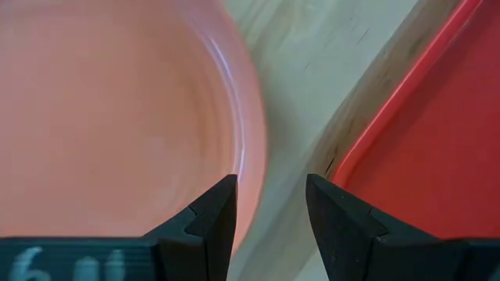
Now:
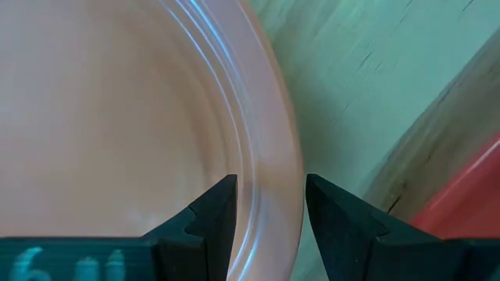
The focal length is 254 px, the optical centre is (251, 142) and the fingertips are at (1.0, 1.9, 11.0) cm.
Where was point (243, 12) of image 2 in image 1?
[236, 37]
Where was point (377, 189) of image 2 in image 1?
[318, 153]
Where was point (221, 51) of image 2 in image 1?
[218, 56]
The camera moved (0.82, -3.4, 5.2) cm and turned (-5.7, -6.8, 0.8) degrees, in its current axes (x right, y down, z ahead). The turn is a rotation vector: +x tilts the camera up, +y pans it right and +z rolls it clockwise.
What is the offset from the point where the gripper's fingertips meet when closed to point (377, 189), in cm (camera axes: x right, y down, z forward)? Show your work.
Match in image 1: (318, 153)
Lens distortion: small
Corrected for the turn = (318, 153) rotated by (5.7, 6.8, -0.8) degrees = (352, 126)
Disparity in y = 126 - 189 = -63 px
Pixels from centre = 126 - 142 = -16 px
Depth = (focal length * move down - pixels from centre * move ahead) / disparity = (254 * (-3.4) - (-16) * 5.2) / (-63) = (-863.6 - (-83.2)) / (-63) = -780.4 / (-63) = 12.4 cm
Right of the camera = (x - centre x) * depth / focal length = (377 - 251) * 12.4 / 254 = 6.2 cm
Down from the camera = (y - centre y) * depth / focal length = (189 - 142) * 12.4 / 254 = 2.3 cm
Offset = (right, down, depth) - fingertips = (6.2, 2.3, 12.4) - (1.0, 1.9, 11.0) = (5.2, 0.4, 1.4) cm
If I closed now, would that point be between the fingertips? no
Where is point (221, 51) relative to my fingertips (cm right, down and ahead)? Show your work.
Match in image 1: (218, 56)
Lens distortion: small
Corrected for the turn = (218, 56) rotated by (5.7, 6.8, -0.8) degrees = (246, 28)
Disparity in x = 246 - 221 = 25 px
Pixels from centre = 246 - 251 = -5 px
Depth = (focal length * move right - pixels from centre * move ahead) / disparity = (254 * 0.82 - (-5) * 5.2) / 25 = (208.28 - (-26)) / 25 = 234.28 / 25 = 9.4 cm
Right of the camera = (x - centre x) * depth / focal length = (221 - 251) * 9.4 / 254 = -1.1 cm
Down from the camera = (y - centre y) * depth / focal length = (51 - 142) * 9.4 / 254 = -3.4 cm
Offset = (right, down, depth) - fingertips = (-1.1, -3.4, 9.4) - (1.0, 1.9, 11.0) = (-2.1, -5.3, -1.6) cm
If I closed now, would that point be between the fingertips? no
